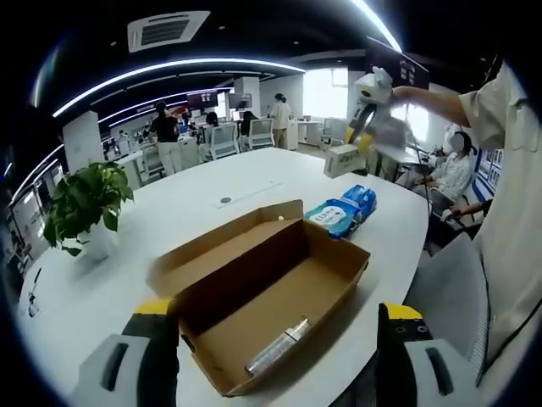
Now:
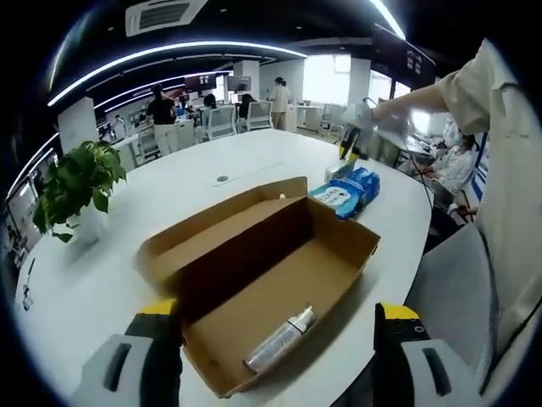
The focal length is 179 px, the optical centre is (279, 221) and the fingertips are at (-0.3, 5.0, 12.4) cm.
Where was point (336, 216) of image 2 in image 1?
[330, 236]
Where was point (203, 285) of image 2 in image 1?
[209, 300]
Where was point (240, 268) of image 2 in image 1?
[243, 285]
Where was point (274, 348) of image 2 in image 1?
[273, 355]
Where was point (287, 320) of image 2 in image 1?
[284, 331]
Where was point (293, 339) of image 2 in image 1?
[289, 347]
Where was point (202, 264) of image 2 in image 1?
[209, 282]
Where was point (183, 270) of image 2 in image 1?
[192, 287]
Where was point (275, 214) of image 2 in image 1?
[274, 235]
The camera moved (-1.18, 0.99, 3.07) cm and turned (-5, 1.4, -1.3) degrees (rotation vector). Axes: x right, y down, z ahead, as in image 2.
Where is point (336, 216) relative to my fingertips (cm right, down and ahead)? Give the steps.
In image 1: (330, 236)
Lens distortion: too large to triangulate
Estimated depth ≈ 29.2 cm
Right of the camera ≈ 9.7 cm
Down from the camera ≈ -0.8 cm
Offset = (right, down, depth) - fingertips = (9.7, -0.8, 29.2) - (-0.3, 5.0, 12.4) = (10.0, -5.8, 16.8) cm
Is that point where the fingertips would close? no
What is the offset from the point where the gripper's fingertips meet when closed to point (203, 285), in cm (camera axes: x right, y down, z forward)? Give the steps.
In image 1: (209, 300)
Lens distortion: too large to triangulate
Estimated depth ≈ 23.0 cm
Right of the camera ≈ -10.9 cm
Down from the camera ≈ 9.2 cm
Offset = (right, down, depth) - fingertips = (-10.9, 9.2, 23.0) - (-0.3, 5.0, 12.4) = (-10.6, 4.2, 10.6) cm
Is that point where the fingertips would close? no
